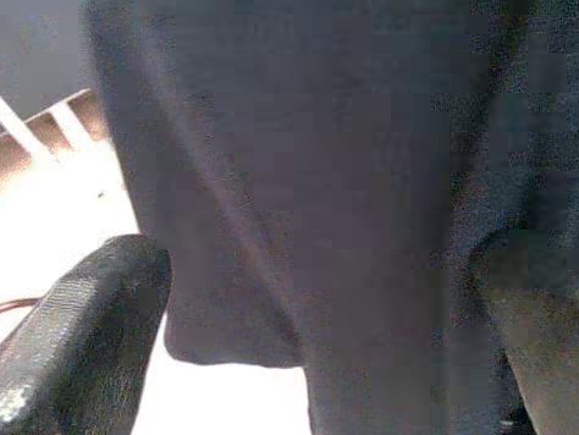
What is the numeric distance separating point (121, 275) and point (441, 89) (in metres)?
0.064

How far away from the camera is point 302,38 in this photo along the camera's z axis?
0.302ft

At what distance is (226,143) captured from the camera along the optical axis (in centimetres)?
11.0

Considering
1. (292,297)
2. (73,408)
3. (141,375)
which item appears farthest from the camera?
(292,297)

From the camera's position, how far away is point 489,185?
0.309ft

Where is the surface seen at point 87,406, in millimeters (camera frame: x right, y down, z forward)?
(-26, 24, 63)

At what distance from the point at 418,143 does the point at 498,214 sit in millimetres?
21

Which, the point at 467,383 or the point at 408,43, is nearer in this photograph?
the point at 408,43

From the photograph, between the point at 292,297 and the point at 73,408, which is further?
the point at 292,297

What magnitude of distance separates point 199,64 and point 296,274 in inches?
2.41

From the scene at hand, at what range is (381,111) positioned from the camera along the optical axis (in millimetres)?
98

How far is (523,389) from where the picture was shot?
8.0 centimetres

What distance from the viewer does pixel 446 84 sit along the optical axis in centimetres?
9.0

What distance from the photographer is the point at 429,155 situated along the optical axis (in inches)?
3.87

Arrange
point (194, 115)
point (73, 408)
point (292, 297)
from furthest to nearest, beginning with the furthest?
1. point (292, 297)
2. point (194, 115)
3. point (73, 408)

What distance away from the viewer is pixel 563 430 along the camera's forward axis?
7.0cm

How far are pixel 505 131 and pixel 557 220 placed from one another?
0.065 ft

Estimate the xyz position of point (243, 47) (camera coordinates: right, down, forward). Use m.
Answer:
(-0.009, -0.033, 0.095)

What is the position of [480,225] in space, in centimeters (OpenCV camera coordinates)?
(3.6, 0.2, 9.2)

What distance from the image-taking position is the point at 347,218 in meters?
0.116

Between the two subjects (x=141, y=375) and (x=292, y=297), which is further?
(x=292, y=297)

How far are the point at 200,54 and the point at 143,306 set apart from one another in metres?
0.050
